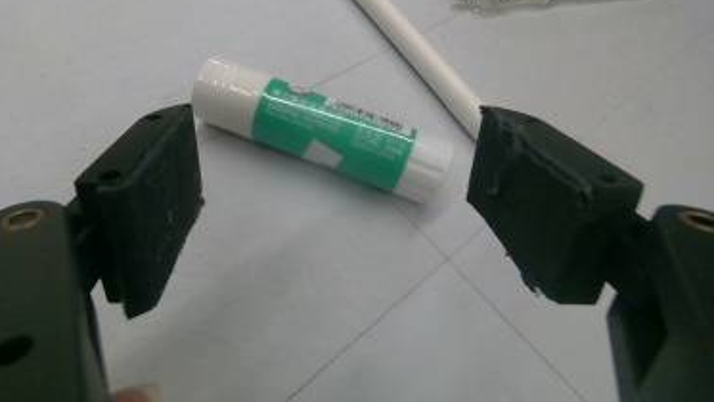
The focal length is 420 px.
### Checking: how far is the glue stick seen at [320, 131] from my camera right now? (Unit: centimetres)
Approx. 14.7 cm.

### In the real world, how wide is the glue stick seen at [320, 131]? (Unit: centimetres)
Approx. 2.4 cm.

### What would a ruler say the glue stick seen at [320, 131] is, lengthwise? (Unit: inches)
Approx. 3.7 in.

